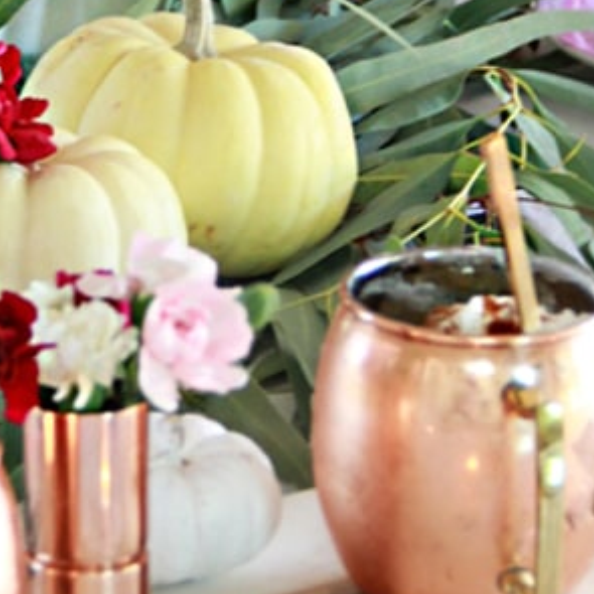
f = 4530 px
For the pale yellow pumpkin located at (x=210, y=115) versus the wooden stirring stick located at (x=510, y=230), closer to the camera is the wooden stirring stick.
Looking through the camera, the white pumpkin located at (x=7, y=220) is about 137.5 centimetres away.
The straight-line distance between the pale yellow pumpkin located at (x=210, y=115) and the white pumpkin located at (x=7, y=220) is 11.5 centimetres.
